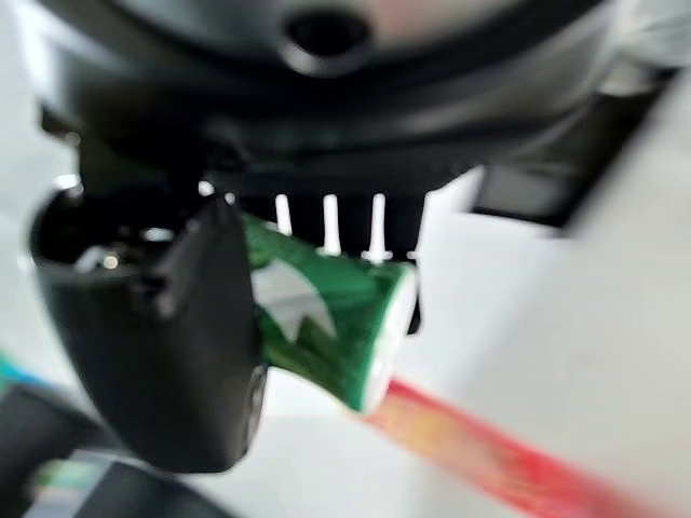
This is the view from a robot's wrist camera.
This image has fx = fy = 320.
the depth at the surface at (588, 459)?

approximately 10.7 in

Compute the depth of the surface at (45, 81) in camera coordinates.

approximately 1.8 in

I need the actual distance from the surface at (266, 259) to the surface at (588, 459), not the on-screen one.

approximately 13.1 in

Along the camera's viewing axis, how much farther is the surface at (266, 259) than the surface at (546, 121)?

approximately 1.6 in

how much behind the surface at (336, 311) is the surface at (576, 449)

approximately 7.6 in

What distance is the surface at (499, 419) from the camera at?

approximately 12.9 in

